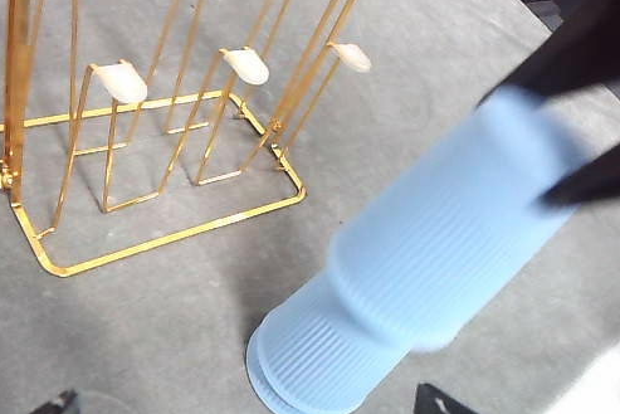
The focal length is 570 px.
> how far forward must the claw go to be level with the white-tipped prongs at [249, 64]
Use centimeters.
23.8 cm.
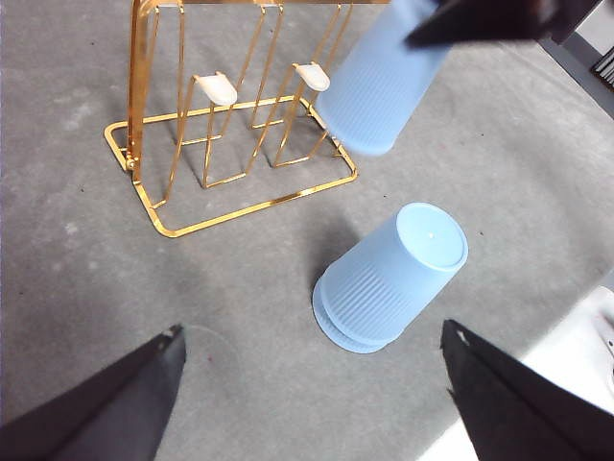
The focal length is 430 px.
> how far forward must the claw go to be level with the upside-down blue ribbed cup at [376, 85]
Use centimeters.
15.6 cm.
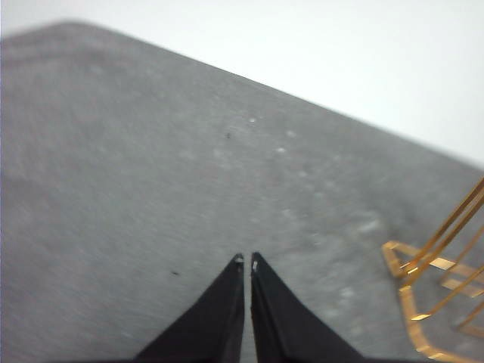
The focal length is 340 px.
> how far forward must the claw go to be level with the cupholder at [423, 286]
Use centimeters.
18.8 cm.
